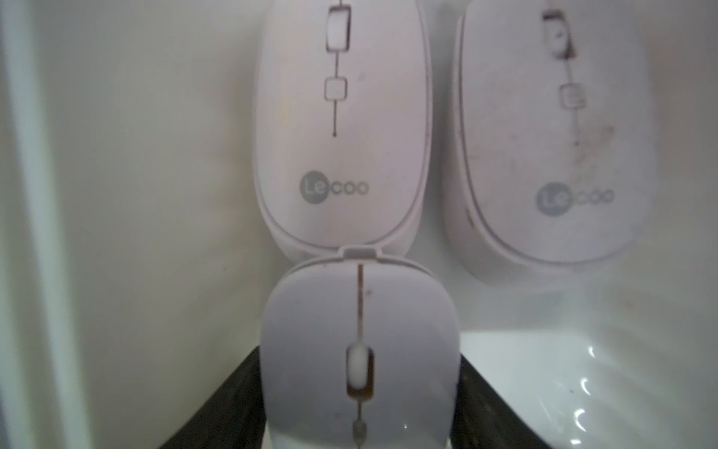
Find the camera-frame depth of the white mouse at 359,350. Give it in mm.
67
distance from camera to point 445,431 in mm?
70
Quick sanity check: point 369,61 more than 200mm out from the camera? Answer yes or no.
no
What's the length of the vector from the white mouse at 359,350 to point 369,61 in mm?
77
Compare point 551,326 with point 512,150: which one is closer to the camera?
point 512,150
